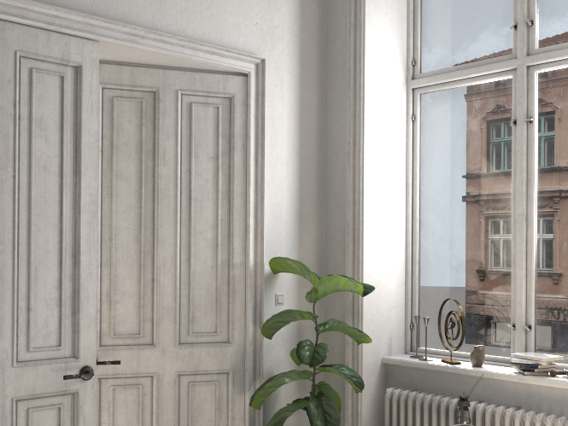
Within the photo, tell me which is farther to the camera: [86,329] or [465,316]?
[465,316]

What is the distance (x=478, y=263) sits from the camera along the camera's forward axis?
505 cm

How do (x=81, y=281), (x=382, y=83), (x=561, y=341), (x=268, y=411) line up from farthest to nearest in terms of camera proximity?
(x=382, y=83), (x=268, y=411), (x=561, y=341), (x=81, y=281)

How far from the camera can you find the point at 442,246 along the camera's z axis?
527 centimetres

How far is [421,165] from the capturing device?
5434 mm

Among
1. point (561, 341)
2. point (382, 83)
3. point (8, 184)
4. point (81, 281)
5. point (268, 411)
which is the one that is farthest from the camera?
point (382, 83)

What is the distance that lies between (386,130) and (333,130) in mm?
368

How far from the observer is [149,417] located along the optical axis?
4.64 meters

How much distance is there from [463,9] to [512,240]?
5.31ft

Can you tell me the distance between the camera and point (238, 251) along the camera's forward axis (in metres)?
4.88

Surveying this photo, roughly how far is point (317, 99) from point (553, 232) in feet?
6.02

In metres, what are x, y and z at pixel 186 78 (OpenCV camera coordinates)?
(-0.62, -0.84, 4.82)

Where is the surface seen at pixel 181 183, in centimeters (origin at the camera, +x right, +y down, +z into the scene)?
(-65, -18, 479)

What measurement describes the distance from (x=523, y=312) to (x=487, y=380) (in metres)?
0.48

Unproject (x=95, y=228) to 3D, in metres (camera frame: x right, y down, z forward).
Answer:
(-1.04, 0.09, 4.16)

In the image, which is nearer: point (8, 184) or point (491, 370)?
point (8, 184)

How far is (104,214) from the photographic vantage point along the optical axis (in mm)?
4613

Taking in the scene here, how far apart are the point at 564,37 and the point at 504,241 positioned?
4.25 feet

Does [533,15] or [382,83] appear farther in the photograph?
[382,83]

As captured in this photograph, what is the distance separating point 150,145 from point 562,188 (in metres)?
2.54

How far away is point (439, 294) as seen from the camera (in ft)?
17.3

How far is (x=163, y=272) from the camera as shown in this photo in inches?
185

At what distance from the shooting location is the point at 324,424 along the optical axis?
178 inches
